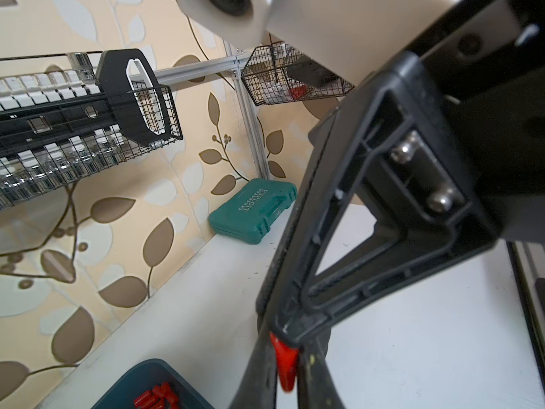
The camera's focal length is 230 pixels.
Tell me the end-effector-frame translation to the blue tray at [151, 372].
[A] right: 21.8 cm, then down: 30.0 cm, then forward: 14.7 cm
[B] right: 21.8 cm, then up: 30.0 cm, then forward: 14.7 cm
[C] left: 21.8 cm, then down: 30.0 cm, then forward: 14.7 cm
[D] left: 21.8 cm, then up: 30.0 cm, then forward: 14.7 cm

[C]

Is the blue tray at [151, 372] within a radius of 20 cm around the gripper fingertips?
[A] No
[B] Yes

[A]

